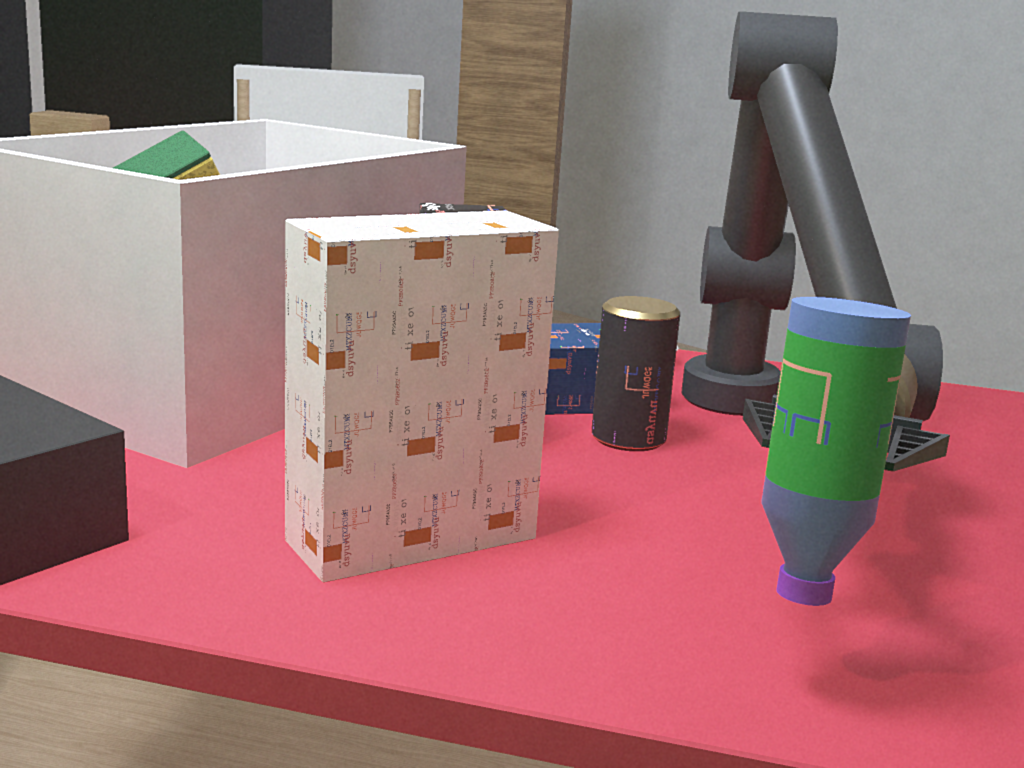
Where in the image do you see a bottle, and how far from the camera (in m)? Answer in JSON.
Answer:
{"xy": [830, 436], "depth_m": 0.597}

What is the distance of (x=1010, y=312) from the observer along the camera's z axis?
3.123 metres

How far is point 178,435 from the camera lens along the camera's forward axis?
2.965 feet

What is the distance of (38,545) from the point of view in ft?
2.396

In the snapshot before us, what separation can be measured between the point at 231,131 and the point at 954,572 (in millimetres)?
825

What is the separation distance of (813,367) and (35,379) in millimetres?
669

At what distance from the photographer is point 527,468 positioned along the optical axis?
2.635 ft

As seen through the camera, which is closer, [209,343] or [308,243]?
[308,243]

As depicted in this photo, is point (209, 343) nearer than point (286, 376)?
No

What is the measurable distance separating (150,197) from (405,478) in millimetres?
297

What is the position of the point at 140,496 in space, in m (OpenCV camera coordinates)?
(-0.270, 0.082, 0.853)

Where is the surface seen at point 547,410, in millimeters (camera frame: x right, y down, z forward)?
(33, 24, 1075)

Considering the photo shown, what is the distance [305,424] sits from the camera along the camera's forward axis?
29.15 inches

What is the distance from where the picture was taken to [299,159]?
1254mm

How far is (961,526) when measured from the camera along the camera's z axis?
89.4cm

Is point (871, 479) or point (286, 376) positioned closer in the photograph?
point (871, 479)

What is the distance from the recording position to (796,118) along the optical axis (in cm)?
94.3

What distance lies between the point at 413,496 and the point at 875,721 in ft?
1.016
